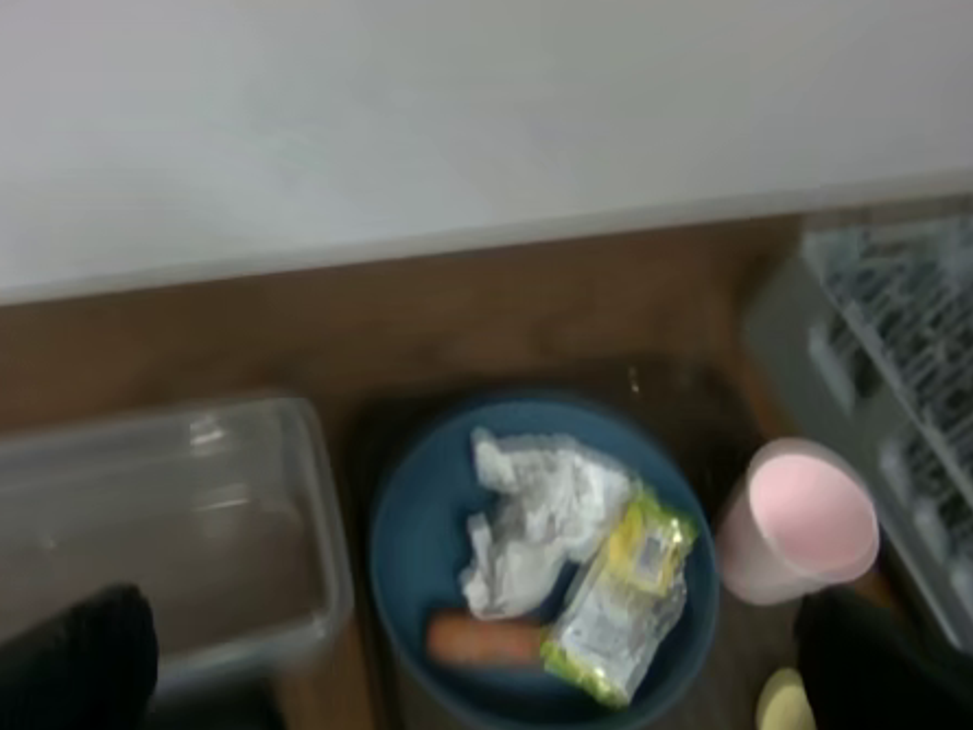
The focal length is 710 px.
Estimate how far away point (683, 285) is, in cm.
60.1
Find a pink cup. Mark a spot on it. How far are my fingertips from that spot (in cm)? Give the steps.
Where the fingertips would meet: pixel (468, 624), depth ≈ 9.5 cm
Pink cup: pixel (799, 534), depth ≈ 43.4 cm
Ahead = object depth − fingertip depth = 43.4 − 9.5 = 33.9 cm
Right of the fingertips ≈ 19.9 cm
Down from the fingertips ≈ 6.5 cm
Total distance = √(ahead² + right² + down²) = √(33.9² + 19.9² + 6.5²) = 39.8 cm
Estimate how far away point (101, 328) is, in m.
0.514
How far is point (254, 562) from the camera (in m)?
0.431
